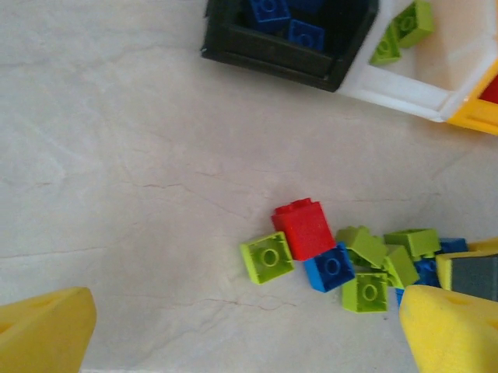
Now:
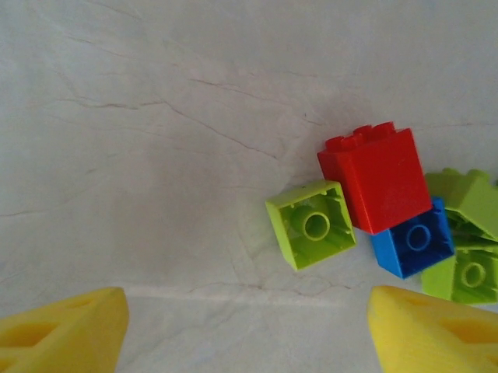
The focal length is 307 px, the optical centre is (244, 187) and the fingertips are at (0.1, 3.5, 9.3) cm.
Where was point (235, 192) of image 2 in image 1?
[221, 239]
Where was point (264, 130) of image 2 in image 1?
[238, 202]
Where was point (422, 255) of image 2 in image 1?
[335, 278]
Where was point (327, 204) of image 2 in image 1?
[277, 245]
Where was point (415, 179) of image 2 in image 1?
[324, 229]
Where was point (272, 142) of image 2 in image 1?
[243, 209]
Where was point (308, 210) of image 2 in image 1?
[265, 248]
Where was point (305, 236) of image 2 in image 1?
[263, 263]
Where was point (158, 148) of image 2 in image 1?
[175, 211]
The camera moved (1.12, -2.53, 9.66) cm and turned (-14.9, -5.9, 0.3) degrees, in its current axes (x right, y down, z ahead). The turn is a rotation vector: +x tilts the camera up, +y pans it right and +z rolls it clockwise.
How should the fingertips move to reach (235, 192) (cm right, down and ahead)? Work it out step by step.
Match in image 1: (221, 239)
Lens distortion: small
Corrected for the turn = (221, 239) rotated by (14.9, 5.9, -0.3) degrees = (253, 159)
Shift in y = 159 - 192 = -33 px
Pixels from centre = 159 - 187 = -28 px
Depth = (focal length * move down - pixels from centre * move ahead) / shift = (307 * (-2.53) - (-28) * 9.66) / (-33) = (-776.71 - (-270.48)) / (-33) = -506.23 / (-33) = 15.3 cm
Right of the camera = (x - centre x) * depth / focal length = (235 - 244) * 15.3 / 307 = -0.4 cm
Down from the camera = (y - centre y) * depth / focal length = (192 - 187) * 15.3 / 307 = 0.2 cm
From the fingertips = (right, down, depth) - fingertips = (-0.4, 0.2, 15.3) - (0.1, 3.5, 9.3) = (-0.5, -3.3, 6.0) cm
Would closing now pinch that exact spot? no
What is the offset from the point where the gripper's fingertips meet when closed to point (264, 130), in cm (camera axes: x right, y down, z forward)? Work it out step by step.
Match in image 1: (238, 202)
Lens distortion: small
Corrected for the turn = (238, 202) rotated by (14.9, 5.9, -0.3) degrees = (270, 121)
Shift in y = 121 - 130 = -9 px, too small to triangulate
Estimated depth ≈ 15.0 cm
Right of the camera = (x - centre x) * depth / focal length = (264 - 244) * 15.0 / 307 = 1.0 cm
Down from the camera = (y - centre y) * depth / focal length = (130 - 187) * 15.0 / 307 = -2.8 cm
From the fingertips = (right, down, depth) - fingertips = (1.0, -2.8, 15.0) - (0.1, 3.5, 9.3) = (0.9, -6.3, 5.7) cm
Would closing now pinch that exact spot? no
